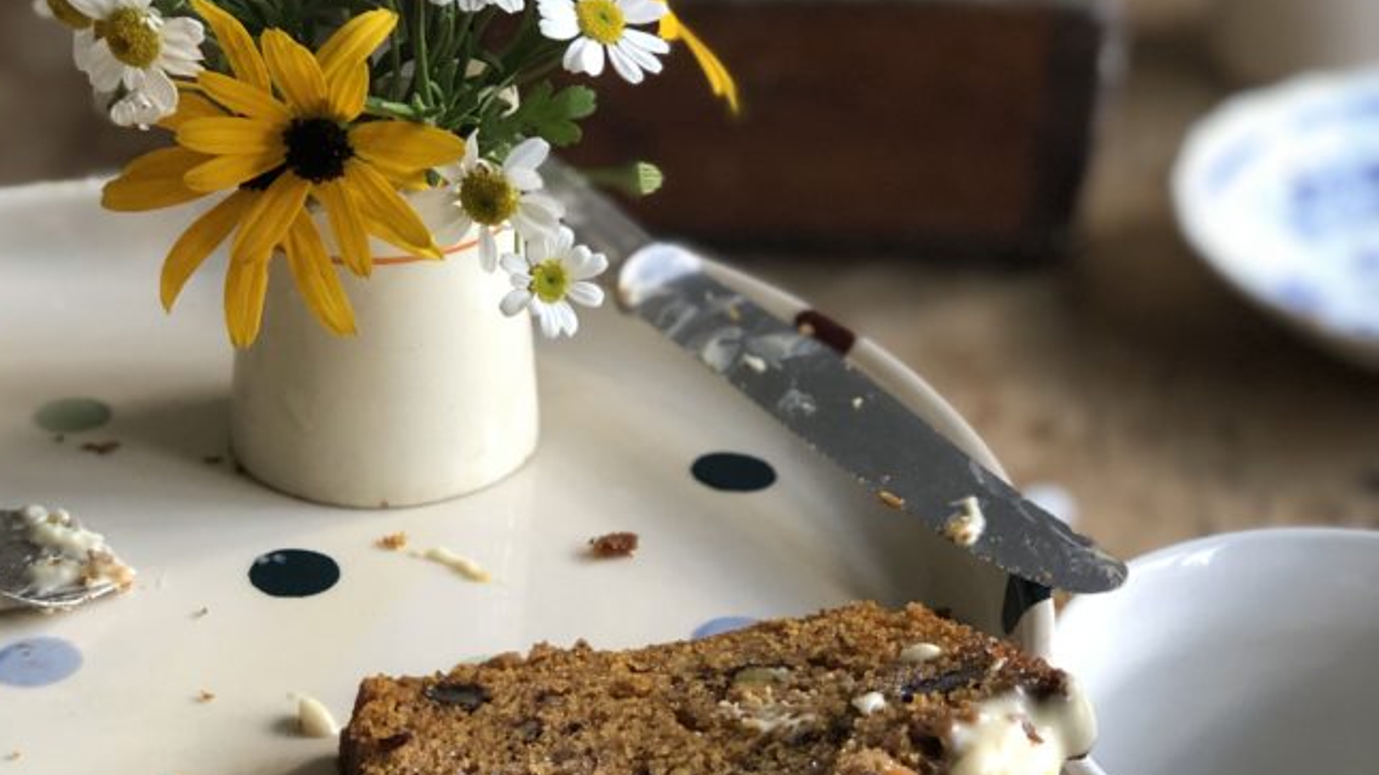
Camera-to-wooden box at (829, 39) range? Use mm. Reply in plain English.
866 millimeters, roughly.

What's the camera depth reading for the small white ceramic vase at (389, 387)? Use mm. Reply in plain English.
About 637 millimeters from the camera.

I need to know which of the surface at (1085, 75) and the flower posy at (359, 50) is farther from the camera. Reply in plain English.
The surface at (1085, 75), by depth.

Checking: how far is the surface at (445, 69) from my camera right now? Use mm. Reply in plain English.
Somewhere near 607 millimeters.

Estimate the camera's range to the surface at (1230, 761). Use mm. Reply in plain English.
Its depth is about 624 millimeters.

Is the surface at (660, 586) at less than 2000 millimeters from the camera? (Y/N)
Y

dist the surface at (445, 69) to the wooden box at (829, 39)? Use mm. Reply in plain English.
Somewhere around 273 millimeters.

